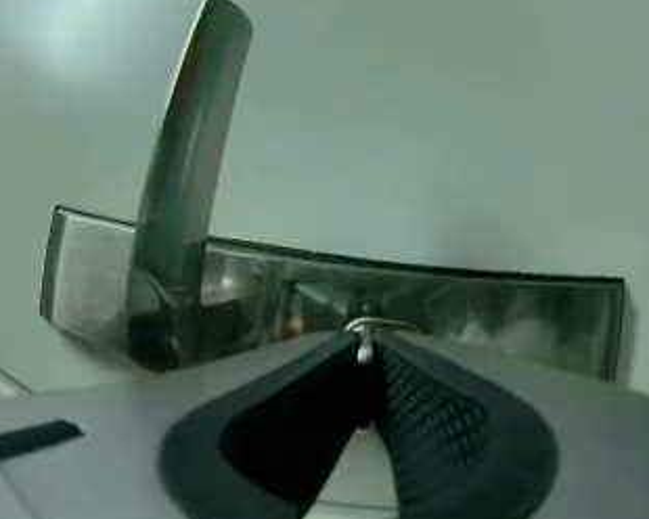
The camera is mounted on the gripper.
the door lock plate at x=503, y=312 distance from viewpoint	13.5 cm
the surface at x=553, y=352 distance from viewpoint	13.2 cm
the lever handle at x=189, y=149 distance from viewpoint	9.3 cm
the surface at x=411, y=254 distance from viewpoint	14.6 cm
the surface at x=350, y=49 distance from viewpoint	15.0 cm
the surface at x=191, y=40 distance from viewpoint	8.7 cm
